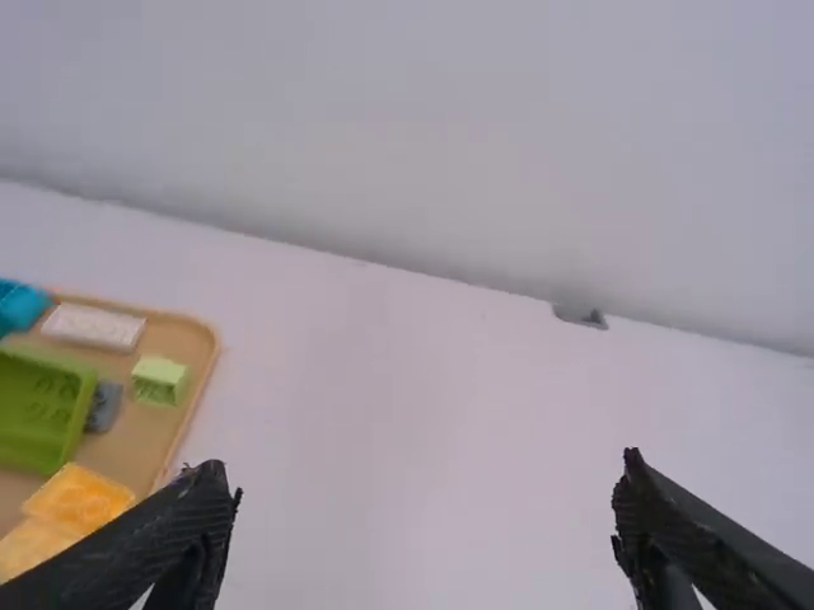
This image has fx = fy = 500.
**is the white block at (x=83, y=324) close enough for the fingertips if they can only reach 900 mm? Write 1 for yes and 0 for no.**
1

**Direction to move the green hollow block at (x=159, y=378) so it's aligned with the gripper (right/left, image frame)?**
Right

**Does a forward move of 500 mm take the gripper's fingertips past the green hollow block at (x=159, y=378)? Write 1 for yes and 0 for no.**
1

